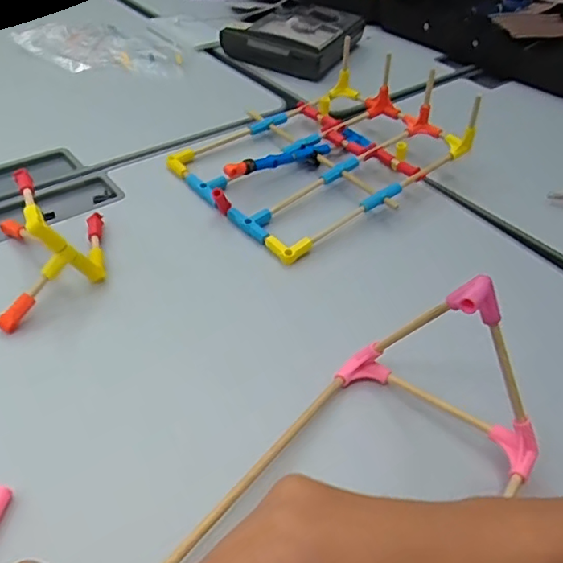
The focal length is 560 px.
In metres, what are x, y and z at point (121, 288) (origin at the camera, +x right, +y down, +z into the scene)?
(-0.107, 0.005, 0.371)

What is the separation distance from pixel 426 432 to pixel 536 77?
546mm

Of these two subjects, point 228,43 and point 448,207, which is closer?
point 448,207

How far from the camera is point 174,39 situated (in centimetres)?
67.2

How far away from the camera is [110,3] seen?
2.412 feet

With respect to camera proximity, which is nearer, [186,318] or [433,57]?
[186,318]

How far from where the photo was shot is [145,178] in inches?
18.04

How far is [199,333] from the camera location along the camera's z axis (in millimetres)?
357

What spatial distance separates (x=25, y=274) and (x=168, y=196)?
128 millimetres

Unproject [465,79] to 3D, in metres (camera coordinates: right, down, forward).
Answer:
(0.225, -0.248, 0.683)

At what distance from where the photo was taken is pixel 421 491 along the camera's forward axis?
28.7 centimetres

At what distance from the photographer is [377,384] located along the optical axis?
33.1 cm

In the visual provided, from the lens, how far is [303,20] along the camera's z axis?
2.179 feet

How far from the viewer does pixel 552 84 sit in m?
0.669

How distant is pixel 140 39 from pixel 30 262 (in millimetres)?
404

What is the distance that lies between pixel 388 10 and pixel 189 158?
18.25 inches

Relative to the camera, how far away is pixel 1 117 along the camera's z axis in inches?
23.91

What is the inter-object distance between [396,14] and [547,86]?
0.236 meters

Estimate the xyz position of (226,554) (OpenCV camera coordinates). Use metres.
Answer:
(-0.019, 0.096, 0.195)

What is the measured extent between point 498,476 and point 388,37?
2.057 ft

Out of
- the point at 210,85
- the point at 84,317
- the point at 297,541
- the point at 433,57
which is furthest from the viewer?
the point at 433,57

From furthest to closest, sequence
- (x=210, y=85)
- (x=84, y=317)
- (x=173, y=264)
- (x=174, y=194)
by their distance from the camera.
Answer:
1. (x=210, y=85)
2. (x=174, y=194)
3. (x=173, y=264)
4. (x=84, y=317)

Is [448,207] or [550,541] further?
[448,207]
